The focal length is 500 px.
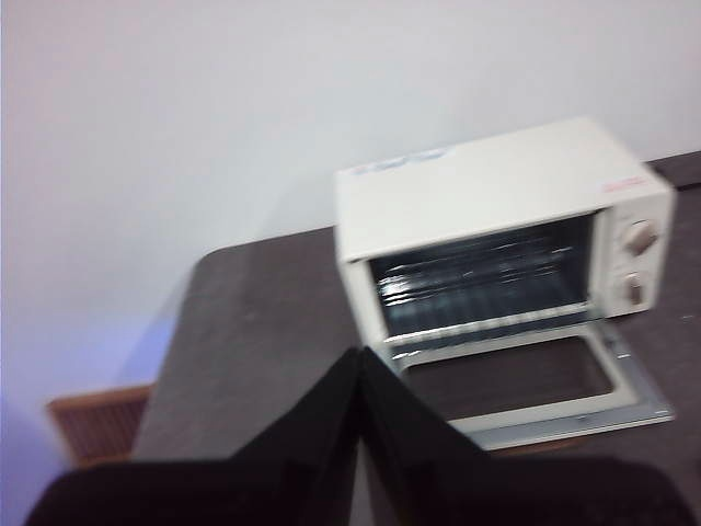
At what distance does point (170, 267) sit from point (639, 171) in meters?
0.841

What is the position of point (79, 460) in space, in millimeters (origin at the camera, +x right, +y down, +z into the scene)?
(-740, 522, 1322)

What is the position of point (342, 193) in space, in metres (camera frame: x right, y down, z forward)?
(-0.022, -0.091, 0.645)

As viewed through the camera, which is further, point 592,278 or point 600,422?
point 592,278

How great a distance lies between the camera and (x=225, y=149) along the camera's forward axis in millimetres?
869

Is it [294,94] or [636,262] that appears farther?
[294,94]

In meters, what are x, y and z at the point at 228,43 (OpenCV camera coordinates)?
(-0.200, -0.337, 0.764)

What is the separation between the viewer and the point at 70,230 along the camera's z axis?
945mm

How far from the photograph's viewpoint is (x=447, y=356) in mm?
618

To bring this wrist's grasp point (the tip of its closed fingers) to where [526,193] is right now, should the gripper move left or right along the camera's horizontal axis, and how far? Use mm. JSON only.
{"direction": "right", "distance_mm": 187}

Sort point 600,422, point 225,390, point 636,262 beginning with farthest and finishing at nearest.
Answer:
1. point 225,390
2. point 636,262
3. point 600,422

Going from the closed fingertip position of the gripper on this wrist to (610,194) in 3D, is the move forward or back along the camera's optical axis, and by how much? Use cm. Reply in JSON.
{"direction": "forward", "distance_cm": 40.6}

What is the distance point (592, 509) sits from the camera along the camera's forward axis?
51 millimetres

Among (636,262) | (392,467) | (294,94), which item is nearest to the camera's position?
(392,467)

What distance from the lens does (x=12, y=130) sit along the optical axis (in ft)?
2.703

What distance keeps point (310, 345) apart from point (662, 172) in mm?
691

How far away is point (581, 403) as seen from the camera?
0.532 m

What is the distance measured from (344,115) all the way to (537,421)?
0.566 meters

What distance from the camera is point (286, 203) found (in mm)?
943

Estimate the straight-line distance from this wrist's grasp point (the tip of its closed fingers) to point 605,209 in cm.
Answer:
48.4

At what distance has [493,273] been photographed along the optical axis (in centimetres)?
71.2

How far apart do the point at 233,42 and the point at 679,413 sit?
770mm

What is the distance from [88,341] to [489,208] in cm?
96.8

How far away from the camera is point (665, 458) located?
512 mm

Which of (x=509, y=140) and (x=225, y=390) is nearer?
(x=509, y=140)

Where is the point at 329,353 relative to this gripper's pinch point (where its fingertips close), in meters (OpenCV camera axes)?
(-0.044, 0.100, 0.595)

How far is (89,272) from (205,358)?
413 millimetres
